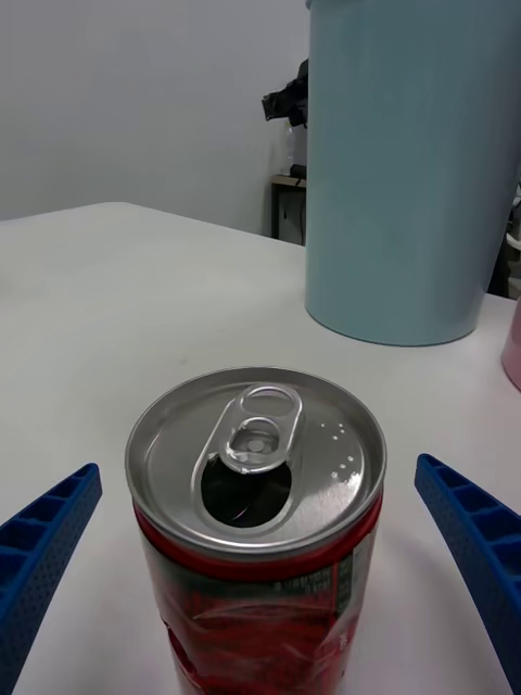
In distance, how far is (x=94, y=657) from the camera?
0.14m

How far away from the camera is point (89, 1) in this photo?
3.691 ft

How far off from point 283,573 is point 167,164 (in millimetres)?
1560

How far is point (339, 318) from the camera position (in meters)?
0.34

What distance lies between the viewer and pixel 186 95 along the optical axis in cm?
140.8

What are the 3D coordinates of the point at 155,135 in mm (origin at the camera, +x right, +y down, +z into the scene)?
(-328, -704, 1381)

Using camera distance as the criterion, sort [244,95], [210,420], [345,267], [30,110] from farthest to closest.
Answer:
[244,95] → [30,110] → [345,267] → [210,420]

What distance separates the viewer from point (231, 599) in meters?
0.08

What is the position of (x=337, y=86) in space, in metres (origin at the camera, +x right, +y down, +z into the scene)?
(0.050, -0.164, 0.262)

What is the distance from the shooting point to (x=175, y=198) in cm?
151.5

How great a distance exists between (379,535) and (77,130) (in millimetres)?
1369

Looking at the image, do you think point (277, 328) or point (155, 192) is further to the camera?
point (155, 192)

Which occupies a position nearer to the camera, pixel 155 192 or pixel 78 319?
pixel 78 319

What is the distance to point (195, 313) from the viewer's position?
0.38 metres

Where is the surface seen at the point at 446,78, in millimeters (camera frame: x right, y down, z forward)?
(105, -150, 232)

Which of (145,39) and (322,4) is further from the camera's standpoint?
(145,39)

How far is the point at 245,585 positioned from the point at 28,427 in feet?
0.72

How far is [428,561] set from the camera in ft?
0.57

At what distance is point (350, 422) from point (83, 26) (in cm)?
145.1

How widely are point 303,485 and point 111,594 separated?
126mm

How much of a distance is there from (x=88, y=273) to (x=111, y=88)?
3.452 feet

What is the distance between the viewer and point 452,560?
0.17 metres

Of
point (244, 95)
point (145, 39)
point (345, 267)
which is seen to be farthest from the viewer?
point (244, 95)
